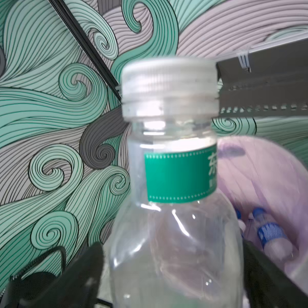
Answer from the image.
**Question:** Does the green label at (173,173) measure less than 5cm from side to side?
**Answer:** yes

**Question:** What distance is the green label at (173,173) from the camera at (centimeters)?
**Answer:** 7.4cm

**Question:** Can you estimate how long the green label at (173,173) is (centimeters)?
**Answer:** 3.2cm

